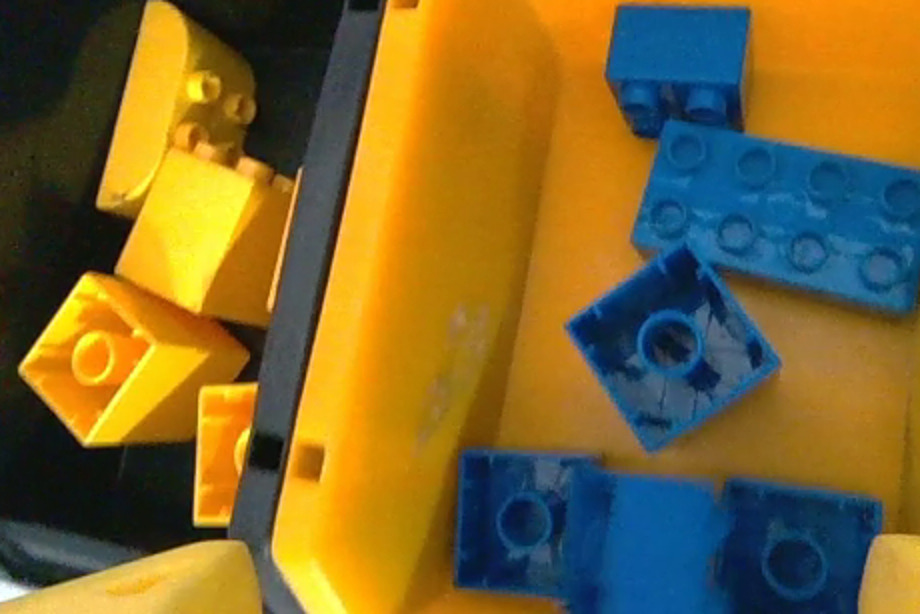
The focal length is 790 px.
(1) Sliding the chunky blue two-stud brick seen at <677, 57> toward the blue lego seen at <827, 223>? Push it left or right, as the camera sees it?
Solution: Right.
(2) Imagine arms parked at each side of the frame. Which arm, right or left, would need to stretch less to reach the chunky blue two-stud brick seen at <677, 57>?
Solution: Right.
(3) If pixel rows were numbered from the bottom of the photo upward, which of the blue lego seen at <827, 223> or the chunky blue two-stud brick seen at <677, 57> would sit on a higher-numbered row?
Solution: The chunky blue two-stud brick.
